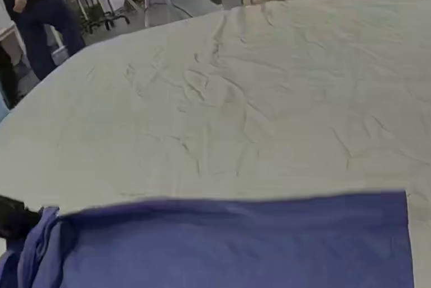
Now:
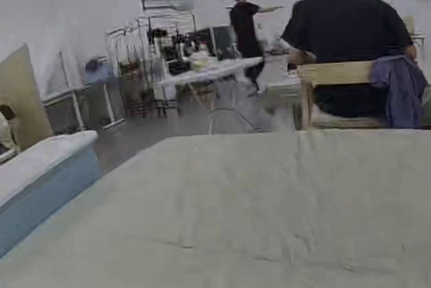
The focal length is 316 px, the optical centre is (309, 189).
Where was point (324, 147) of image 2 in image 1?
[255, 23]
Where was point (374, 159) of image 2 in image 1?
[318, 29]
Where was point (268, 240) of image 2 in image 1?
[147, 160]
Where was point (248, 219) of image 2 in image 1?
[132, 132]
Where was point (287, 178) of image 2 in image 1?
[194, 67]
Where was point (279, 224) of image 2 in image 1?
[166, 133]
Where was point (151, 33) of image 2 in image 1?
out of view
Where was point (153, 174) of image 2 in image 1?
[55, 94]
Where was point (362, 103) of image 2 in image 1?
out of view
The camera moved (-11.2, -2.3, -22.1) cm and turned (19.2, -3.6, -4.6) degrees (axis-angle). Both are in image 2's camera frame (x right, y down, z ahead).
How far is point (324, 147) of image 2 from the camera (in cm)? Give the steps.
In image 1: (255, 23)
Lens distortion: too large to triangulate
Depth by eye ≈ 101.5 cm
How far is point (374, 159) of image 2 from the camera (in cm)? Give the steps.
In image 1: (318, 29)
Lens distortion: too large to triangulate
Depth by eye ≈ 89.6 cm
